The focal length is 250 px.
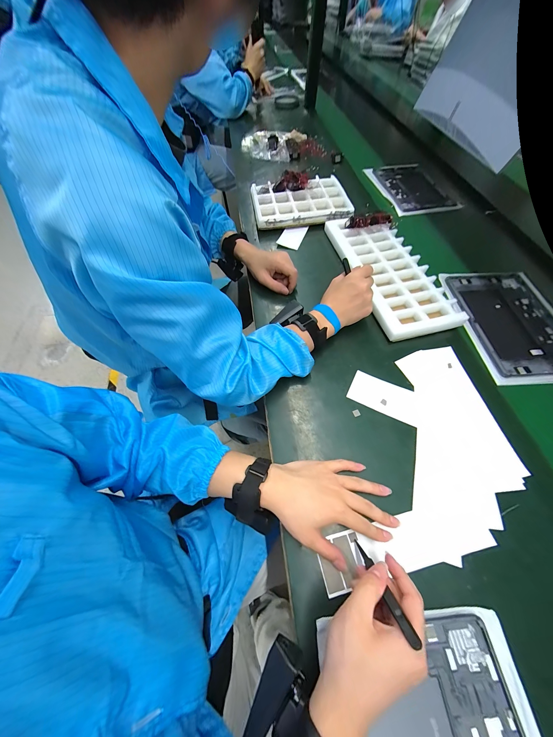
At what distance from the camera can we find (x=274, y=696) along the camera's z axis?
229 mm

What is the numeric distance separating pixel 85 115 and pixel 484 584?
632 mm

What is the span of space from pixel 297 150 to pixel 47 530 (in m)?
1.114

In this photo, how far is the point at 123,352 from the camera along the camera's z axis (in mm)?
458

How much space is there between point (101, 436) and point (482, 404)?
55.4 centimetres

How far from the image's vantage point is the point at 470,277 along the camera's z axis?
1.842 feet

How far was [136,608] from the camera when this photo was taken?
20.3cm

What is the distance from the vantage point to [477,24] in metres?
0.781

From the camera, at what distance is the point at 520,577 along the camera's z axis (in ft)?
0.970

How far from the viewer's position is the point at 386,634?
0.216m

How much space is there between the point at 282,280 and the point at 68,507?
50.1 cm

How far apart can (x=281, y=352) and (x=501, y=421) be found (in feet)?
1.186

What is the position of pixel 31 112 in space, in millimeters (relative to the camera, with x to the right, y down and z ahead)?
(-207, -217, 209)

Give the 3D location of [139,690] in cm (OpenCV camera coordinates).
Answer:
(-10.7, 25.3, 19.4)

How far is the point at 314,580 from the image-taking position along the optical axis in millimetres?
295

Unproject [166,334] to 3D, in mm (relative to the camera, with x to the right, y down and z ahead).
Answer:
(-132, -41, 295)

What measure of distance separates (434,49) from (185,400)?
218.3 centimetres

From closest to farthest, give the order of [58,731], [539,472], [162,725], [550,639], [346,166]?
[58,731] → [162,725] → [550,639] → [539,472] → [346,166]

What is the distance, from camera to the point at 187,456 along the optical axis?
0.312 meters

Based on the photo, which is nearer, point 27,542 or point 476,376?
point 27,542

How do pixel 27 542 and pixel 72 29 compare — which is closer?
pixel 27 542

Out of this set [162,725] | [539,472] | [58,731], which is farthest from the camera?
[539,472]

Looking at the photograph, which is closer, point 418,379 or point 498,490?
point 498,490
